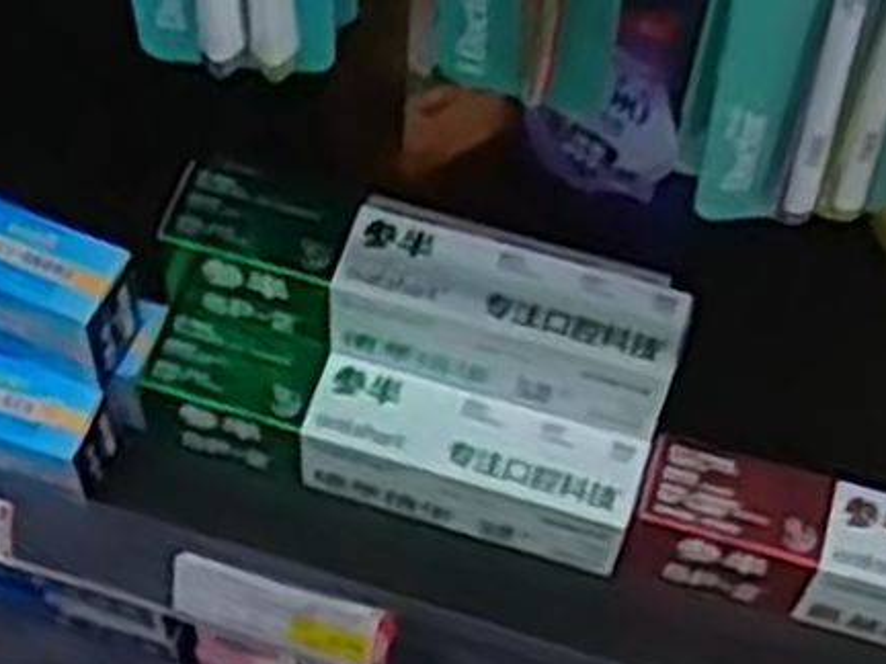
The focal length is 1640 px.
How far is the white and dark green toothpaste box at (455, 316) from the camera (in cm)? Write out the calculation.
Edge pixels: (159, 222), (678, 364)
True size ≈ 23.3 cm
Size in pixels = sqrt((678 - 159)^2 + (364 - 222)^2) = 538 px
Distance from the camera = focal length * true size / size in pixels = 1640 * 23.3 / 538 = 71.0 cm
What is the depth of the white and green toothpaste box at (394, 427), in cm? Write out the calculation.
Edge pixels: (143, 371), (631, 509)
True size ≈ 22.7 cm
Size in pixels = sqrt((631 - 143)^2 + (509 - 371)^2) = 507 px
Distance from the camera = focal length * true size / size in pixels = 1640 * 22.7 / 507 = 73.4 cm
